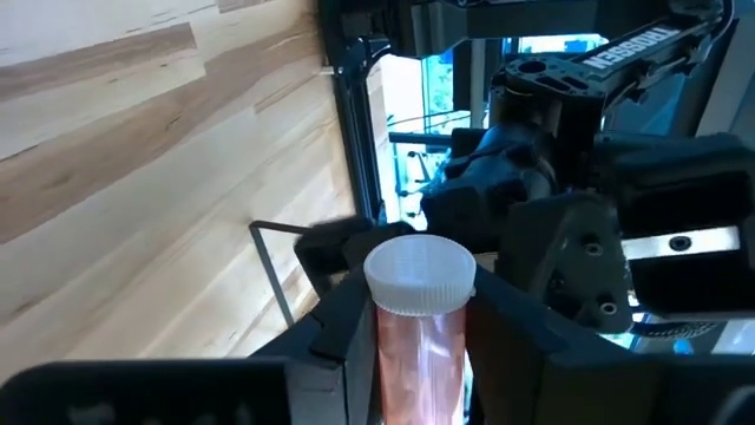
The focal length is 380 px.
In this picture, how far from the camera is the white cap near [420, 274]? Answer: The camera is 8.7 centimetres from the white cap near [420, 274].
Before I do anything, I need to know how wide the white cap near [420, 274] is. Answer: About 2.5 centimetres.
